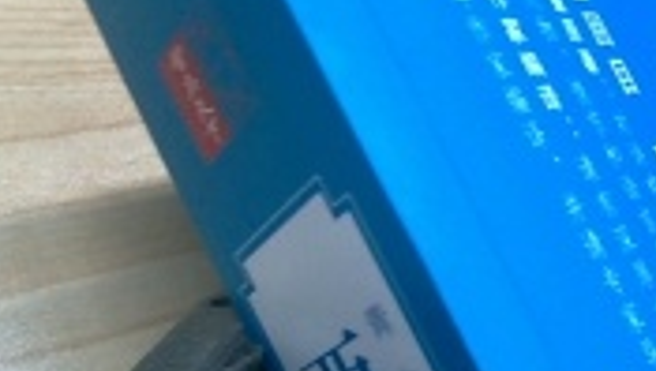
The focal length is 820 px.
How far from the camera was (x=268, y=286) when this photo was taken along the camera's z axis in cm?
7.8

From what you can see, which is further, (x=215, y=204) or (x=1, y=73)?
(x=1, y=73)

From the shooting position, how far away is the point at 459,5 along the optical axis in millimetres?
82

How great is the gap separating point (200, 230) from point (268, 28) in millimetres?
22

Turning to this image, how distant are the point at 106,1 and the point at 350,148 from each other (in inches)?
1.34

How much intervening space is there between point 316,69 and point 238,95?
10mm

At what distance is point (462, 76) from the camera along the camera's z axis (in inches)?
3.03

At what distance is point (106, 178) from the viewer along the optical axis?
0.408 ft

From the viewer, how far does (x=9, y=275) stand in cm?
11.1

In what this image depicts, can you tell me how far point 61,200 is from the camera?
120 millimetres

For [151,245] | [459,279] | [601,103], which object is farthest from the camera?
[151,245]

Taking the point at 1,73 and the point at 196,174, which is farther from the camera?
the point at 1,73

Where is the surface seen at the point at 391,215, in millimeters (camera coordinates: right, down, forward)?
(5, 2, 65)

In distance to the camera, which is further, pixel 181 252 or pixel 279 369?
pixel 181 252

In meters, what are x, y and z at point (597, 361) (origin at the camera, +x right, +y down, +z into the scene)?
(0.024, 0.015, 0.068)

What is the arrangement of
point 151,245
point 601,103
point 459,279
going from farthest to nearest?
point 151,245 → point 601,103 → point 459,279

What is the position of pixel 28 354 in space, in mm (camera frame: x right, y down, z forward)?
(-36, 21, 106)

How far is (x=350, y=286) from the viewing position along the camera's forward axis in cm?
7.0

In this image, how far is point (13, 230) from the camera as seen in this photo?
11.4 cm

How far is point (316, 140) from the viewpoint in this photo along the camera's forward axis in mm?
70
